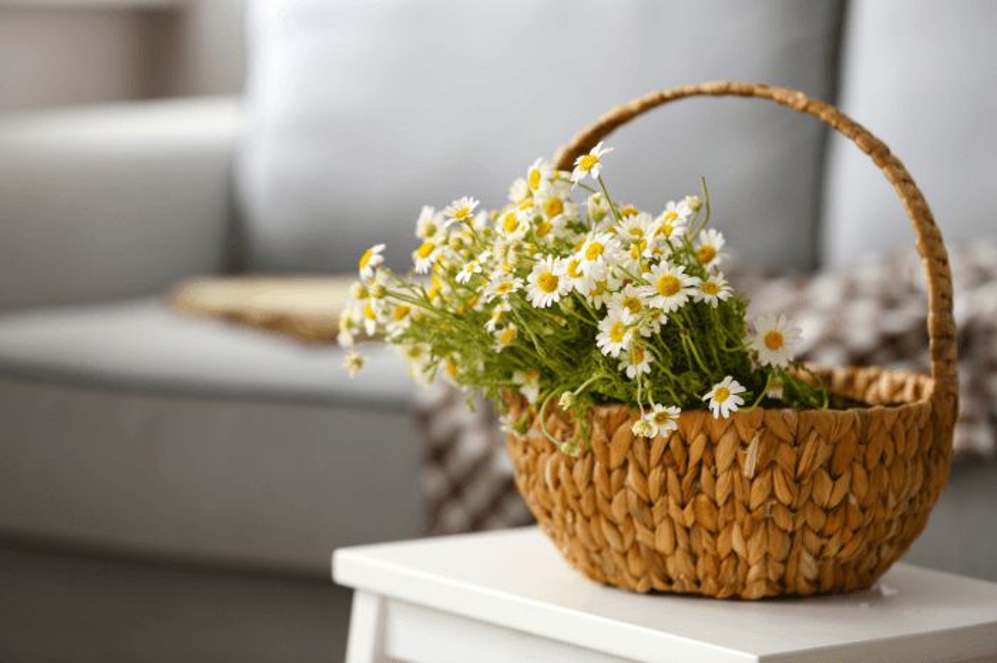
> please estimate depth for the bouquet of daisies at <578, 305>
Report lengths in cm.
85.2 cm
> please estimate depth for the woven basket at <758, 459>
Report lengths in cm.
80.6 cm
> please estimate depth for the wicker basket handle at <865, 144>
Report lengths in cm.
86.4 cm
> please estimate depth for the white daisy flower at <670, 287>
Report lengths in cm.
79.5 cm
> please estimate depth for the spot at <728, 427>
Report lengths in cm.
80.8 cm
